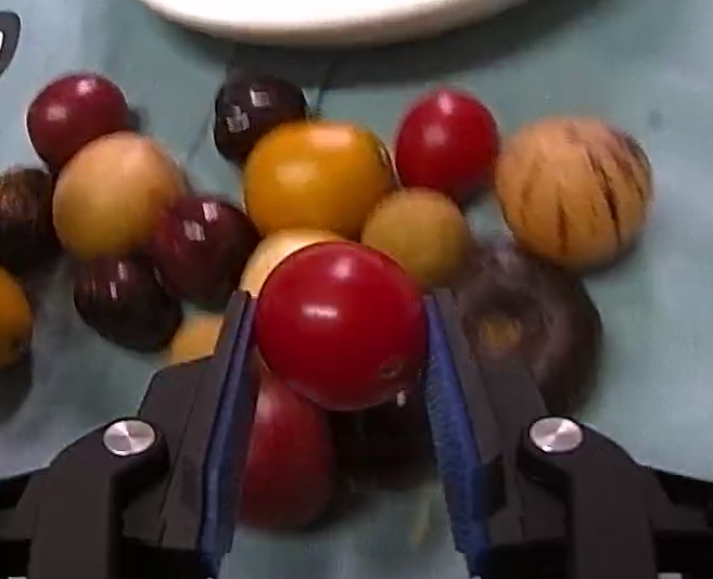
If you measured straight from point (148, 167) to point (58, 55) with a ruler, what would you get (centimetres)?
13.0 centimetres
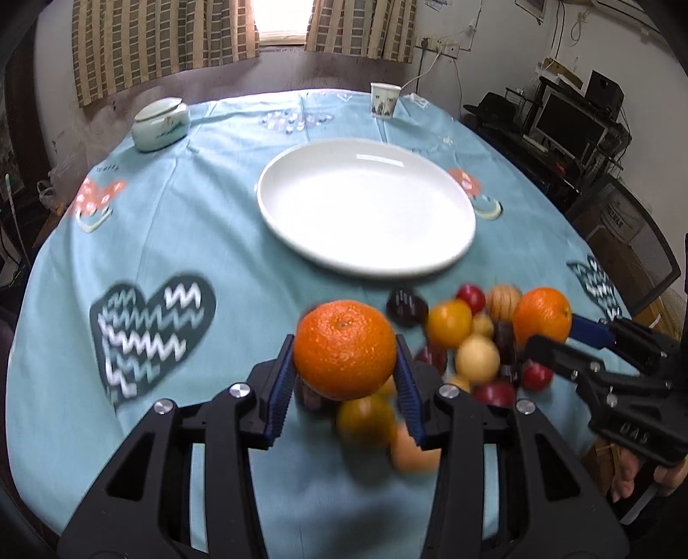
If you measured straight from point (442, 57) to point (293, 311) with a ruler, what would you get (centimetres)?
141.9 centimetres
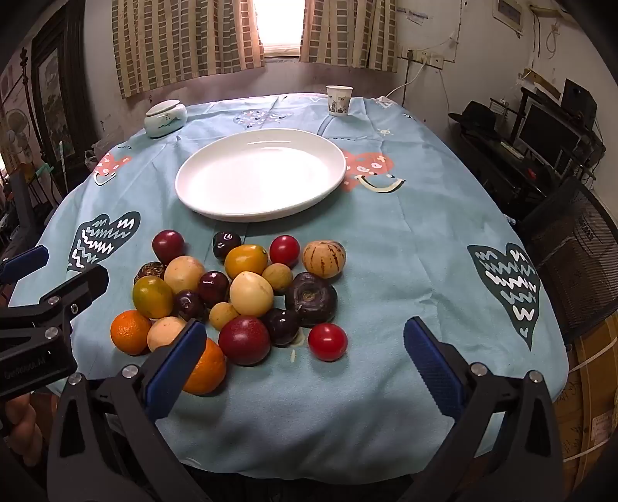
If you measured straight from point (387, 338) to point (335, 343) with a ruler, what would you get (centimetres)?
5.2 centimetres
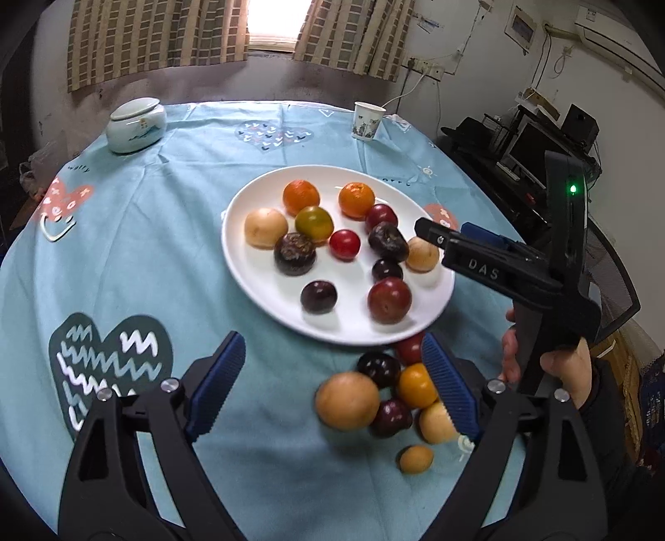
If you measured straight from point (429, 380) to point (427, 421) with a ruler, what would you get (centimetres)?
3.4 centimetres
